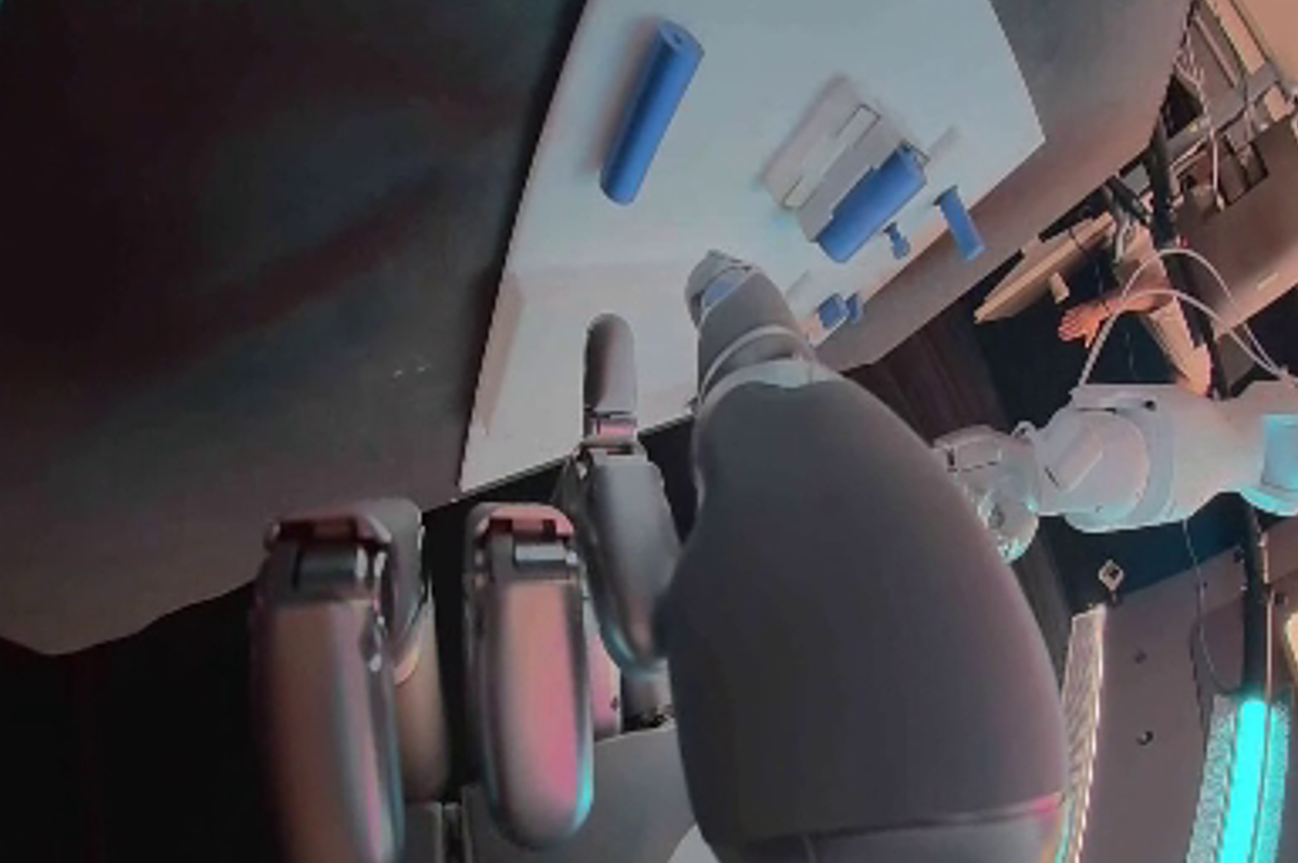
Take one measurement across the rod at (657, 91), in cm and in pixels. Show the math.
Actual span ≈ 4.9 cm
Edge pixels: (613, 201), (683, 30)
Apparent span = sqrt((683 - 613)^2 + (201 - 30)^2) = 185 px
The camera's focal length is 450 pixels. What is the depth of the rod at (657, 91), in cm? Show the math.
Depth = focal length * actual span / apparent span = 450 * 4.9 / 185 = 11.9 cm
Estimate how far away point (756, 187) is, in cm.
19.3
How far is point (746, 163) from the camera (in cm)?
17.6
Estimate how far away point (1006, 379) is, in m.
2.282
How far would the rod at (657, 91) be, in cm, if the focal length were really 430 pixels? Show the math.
Depth = focal length * actual span / apparent span = 430 * 4.9 / 185 = 11.4 cm
